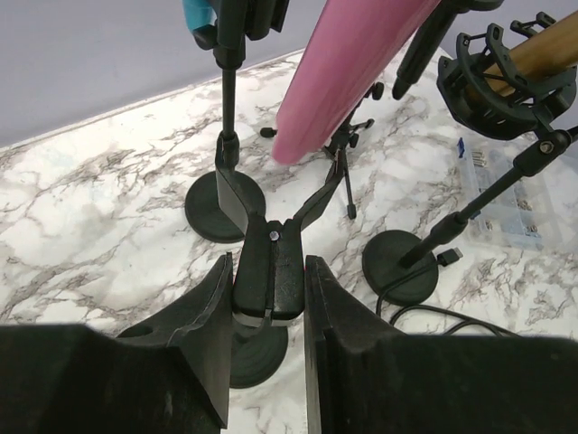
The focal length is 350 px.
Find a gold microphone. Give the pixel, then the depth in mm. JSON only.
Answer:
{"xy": [533, 54], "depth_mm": 249}

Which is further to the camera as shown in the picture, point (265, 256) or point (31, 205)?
point (31, 205)

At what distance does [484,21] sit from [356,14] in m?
0.768

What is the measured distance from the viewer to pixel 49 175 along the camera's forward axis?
0.466 meters

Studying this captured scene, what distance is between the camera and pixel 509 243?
1.811 ft

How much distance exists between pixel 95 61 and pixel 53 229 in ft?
0.741

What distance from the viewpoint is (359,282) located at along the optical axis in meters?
0.479

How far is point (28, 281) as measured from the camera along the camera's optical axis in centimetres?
40.4

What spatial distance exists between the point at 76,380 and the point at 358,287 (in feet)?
1.514

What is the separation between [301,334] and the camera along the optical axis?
434 millimetres

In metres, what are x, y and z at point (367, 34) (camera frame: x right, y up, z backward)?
(0.027, 0.066, -0.124)

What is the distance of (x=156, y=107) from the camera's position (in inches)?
21.64

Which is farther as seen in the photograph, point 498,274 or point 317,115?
point 498,274

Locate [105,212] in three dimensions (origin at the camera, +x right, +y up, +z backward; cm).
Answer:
(-24.2, 1.2, -45.8)

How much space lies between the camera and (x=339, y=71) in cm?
14.0

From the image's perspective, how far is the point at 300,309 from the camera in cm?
12.0

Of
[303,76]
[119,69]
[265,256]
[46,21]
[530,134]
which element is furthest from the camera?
[530,134]

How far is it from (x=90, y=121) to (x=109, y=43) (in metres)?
0.120

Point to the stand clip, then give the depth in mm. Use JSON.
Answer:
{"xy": [269, 258], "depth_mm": 134}
